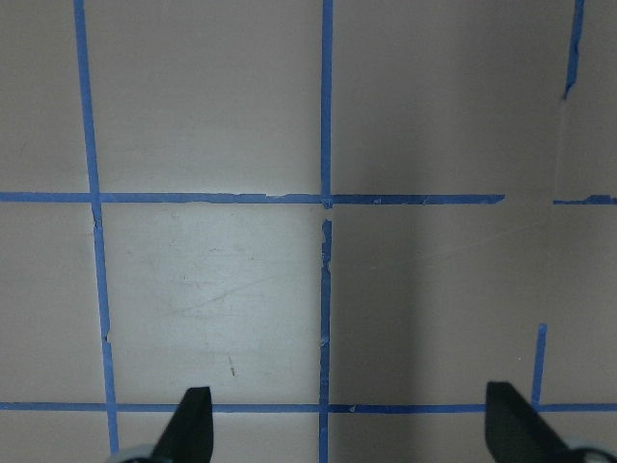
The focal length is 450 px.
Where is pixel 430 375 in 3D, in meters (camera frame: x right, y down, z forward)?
(0.135, 0.161, 0.505)

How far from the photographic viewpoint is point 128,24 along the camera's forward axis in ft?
1.43

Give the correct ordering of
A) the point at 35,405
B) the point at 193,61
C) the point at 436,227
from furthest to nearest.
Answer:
the point at 35,405 → the point at 436,227 → the point at 193,61

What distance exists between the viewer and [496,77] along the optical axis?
17.60 inches

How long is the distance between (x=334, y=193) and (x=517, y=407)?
35.4 cm

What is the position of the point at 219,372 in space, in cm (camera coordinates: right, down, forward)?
(-10.3, 15.7, 50.3)

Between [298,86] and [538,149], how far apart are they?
0.25 m

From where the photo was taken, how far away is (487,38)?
0.44 metres

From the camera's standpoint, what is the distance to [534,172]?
46.5 cm

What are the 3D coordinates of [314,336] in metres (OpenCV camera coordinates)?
(0.004, 0.114, 0.495)

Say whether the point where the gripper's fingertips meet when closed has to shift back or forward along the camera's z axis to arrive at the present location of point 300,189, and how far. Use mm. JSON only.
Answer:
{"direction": "forward", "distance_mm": 306}

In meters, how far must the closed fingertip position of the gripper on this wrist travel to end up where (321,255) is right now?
0.32

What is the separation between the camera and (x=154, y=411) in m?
0.51

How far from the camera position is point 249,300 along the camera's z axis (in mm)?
487

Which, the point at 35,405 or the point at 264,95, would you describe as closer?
the point at 264,95

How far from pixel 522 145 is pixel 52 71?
1.571 feet

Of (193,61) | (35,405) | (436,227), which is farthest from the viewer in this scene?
(35,405)

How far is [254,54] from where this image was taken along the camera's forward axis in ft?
1.45

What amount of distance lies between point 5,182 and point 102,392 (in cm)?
25.0

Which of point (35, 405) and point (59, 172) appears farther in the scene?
point (35, 405)

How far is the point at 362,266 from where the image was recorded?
18.96 inches

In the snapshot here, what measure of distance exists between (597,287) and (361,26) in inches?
14.79

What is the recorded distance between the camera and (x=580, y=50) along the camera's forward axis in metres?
0.44

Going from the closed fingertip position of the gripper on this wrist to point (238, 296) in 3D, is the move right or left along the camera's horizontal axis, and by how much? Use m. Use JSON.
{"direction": "left", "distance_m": 0.091}

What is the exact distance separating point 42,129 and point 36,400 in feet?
1.00

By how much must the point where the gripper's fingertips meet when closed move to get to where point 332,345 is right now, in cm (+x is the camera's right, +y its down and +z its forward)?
(1.1, 6.8, 33.8)

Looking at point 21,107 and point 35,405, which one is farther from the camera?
point 35,405
